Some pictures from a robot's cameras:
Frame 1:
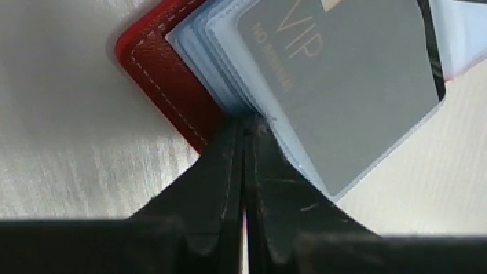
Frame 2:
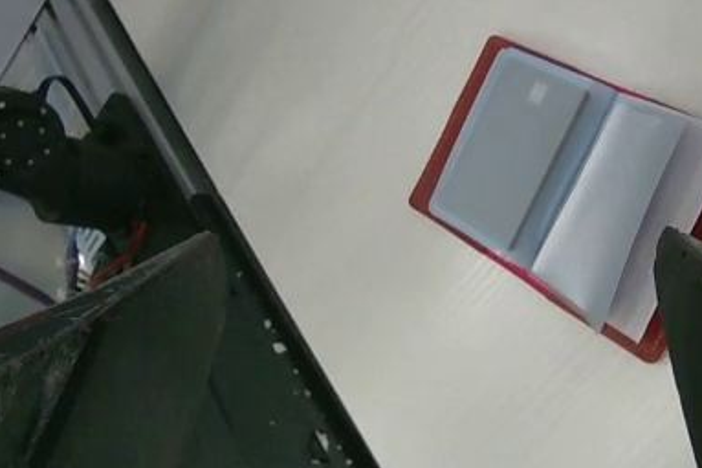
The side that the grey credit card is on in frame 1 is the right.
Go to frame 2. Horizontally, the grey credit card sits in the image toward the right.
